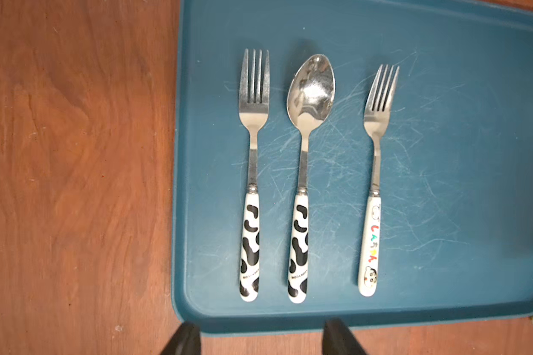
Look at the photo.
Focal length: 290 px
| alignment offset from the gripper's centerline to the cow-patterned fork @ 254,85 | left: 9 mm, up: 38 mm |
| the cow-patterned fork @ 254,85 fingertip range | 162 mm |
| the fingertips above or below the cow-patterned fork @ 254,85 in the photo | below |
